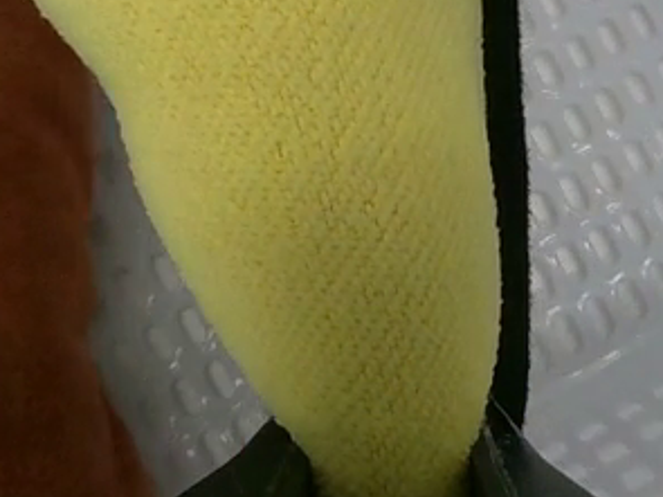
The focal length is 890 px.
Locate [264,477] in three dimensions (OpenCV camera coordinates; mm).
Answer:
(-8, 26, 101)

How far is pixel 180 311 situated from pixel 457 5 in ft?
0.51

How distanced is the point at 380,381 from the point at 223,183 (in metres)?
0.03

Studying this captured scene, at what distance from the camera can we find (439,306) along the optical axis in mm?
100

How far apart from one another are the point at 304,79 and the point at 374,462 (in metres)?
0.04

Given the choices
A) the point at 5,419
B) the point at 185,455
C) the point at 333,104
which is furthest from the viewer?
the point at 185,455

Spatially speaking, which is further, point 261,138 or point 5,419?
point 5,419

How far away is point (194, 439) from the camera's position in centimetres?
23.2

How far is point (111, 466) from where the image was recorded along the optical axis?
191mm

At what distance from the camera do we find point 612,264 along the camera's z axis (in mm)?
232

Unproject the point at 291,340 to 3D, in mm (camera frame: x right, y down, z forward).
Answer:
(-4, 10, 99)

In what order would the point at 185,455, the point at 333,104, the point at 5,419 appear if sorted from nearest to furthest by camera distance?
the point at 333,104
the point at 5,419
the point at 185,455

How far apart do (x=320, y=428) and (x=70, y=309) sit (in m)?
0.10

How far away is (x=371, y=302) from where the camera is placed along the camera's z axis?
3.81 inches

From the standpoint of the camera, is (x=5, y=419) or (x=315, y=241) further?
(x=5, y=419)

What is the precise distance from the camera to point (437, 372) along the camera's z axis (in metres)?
0.10

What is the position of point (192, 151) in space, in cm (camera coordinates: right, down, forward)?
(-1.4, -1.0, 9.2)

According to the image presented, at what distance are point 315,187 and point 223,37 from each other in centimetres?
1.7

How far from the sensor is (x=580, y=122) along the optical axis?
23.8 cm

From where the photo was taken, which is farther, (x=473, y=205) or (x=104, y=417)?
(x=104, y=417)

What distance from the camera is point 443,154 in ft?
0.32

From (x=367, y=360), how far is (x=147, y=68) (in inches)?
1.52

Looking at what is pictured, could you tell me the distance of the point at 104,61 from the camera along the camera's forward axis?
3.69 inches
